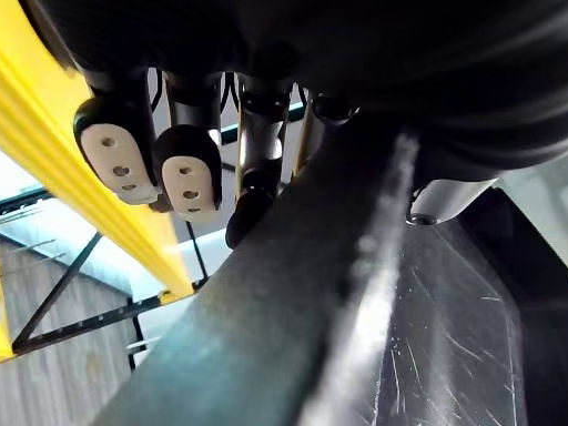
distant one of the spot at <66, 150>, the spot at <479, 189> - the spot at <66, 150>
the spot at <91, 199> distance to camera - 39.7 cm
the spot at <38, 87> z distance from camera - 24.4 cm
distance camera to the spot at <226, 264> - 6.5 cm
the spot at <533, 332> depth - 24.2 cm
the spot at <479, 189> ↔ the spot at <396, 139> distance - 3.0 cm
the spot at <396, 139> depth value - 8.1 cm
